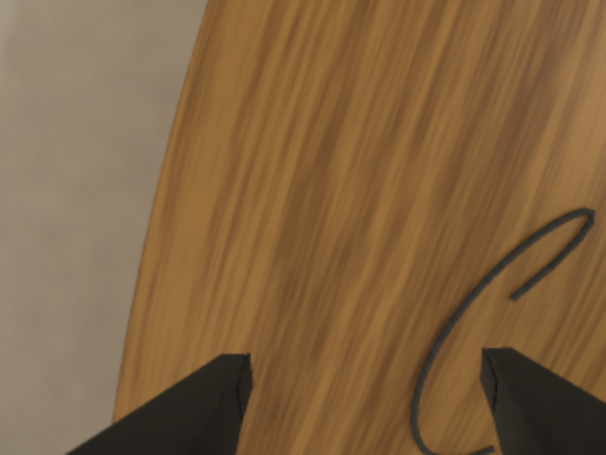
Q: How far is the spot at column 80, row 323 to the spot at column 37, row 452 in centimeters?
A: Approximately 42.6 cm.
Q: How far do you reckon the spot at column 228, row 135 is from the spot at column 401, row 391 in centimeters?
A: approx 21.8 cm
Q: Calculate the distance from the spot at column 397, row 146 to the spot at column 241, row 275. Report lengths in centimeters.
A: I get 13.3 cm.
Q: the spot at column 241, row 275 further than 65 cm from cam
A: No.
